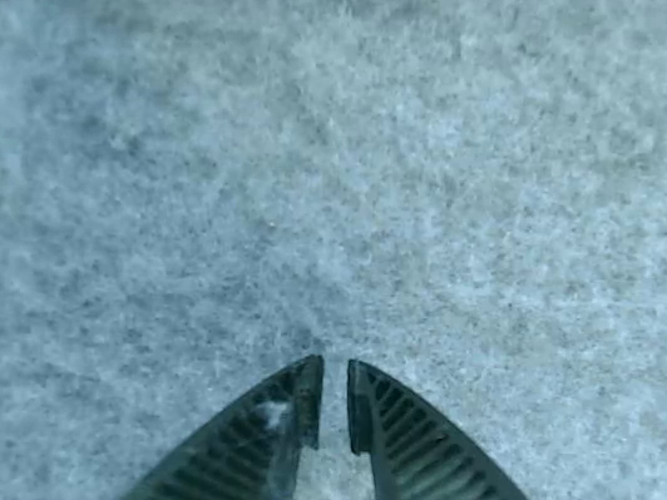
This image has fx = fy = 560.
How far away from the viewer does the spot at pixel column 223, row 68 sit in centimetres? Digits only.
14.3
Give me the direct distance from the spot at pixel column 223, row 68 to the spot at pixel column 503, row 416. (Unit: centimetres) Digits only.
10.9
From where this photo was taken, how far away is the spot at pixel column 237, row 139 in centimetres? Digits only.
14.0
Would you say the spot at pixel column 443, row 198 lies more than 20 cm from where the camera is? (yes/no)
no
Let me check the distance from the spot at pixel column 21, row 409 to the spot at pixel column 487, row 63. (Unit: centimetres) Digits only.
13.8
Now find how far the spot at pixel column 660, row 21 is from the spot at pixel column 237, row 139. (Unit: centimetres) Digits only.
11.6
